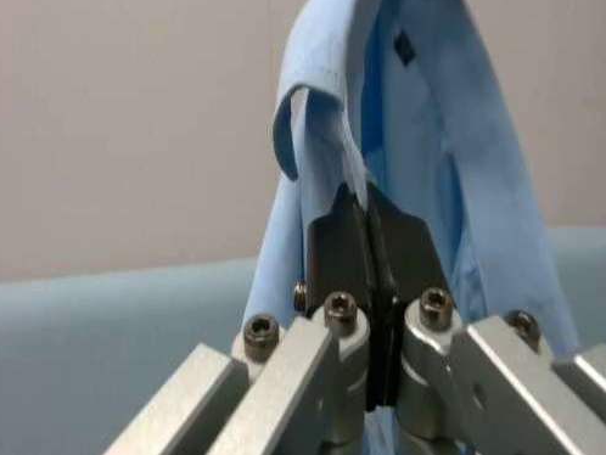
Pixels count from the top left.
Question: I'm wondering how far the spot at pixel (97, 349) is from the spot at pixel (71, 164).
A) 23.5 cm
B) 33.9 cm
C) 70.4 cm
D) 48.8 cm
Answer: A)

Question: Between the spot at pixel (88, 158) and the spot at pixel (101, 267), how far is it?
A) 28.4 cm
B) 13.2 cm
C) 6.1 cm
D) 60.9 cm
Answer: B)

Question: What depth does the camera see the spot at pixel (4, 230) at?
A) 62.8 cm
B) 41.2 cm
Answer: A)

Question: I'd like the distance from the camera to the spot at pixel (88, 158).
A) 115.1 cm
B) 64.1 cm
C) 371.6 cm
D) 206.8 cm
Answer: B)

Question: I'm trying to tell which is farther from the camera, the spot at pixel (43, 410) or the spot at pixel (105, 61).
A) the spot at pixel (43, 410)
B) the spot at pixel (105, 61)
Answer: B)

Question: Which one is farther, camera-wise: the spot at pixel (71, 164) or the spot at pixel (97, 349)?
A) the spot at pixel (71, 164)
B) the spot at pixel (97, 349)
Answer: A)

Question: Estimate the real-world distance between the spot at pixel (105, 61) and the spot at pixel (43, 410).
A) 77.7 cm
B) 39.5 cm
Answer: B)

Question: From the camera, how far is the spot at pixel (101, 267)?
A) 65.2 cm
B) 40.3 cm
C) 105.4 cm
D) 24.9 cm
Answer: A)

